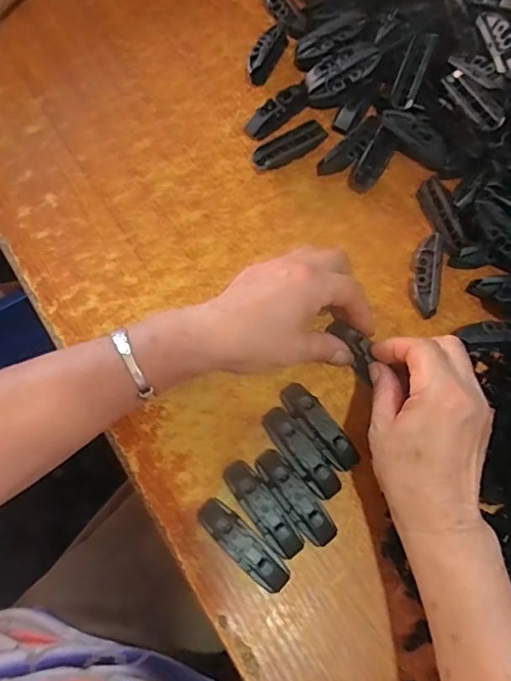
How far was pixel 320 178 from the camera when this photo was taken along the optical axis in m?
0.465

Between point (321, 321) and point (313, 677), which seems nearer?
point (313, 677)

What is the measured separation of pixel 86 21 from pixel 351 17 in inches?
10.04

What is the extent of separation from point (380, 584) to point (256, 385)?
0.165 m

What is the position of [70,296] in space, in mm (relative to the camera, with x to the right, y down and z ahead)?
(-147, -35, 411)

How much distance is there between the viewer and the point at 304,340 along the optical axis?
1.179ft

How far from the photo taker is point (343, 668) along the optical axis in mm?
344

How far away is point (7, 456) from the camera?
0.964 ft

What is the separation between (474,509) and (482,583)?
4.0 cm

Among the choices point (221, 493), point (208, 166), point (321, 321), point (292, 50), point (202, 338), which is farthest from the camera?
point (292, 50)

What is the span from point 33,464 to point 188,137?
31.2cm

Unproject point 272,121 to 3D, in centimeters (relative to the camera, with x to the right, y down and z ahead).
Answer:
(1.6, -19.8, 46.8)

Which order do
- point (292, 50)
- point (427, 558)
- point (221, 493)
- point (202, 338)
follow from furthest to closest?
point (292, 50), point (221, 493), point (202, 338), point (427, 558)

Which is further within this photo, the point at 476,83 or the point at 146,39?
the point at 146,39

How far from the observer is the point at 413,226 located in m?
0.455

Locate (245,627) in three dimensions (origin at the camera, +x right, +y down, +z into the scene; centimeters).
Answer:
(-0.6, 19.0, 34.2)

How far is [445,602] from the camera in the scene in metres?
0.279

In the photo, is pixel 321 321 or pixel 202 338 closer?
pixel 202 338

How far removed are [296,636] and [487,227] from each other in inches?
13.20

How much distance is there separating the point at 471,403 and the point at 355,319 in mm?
113

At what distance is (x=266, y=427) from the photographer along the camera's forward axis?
38.8 centimetres

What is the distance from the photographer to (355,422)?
39.2 centimetres

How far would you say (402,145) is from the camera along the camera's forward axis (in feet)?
1.526
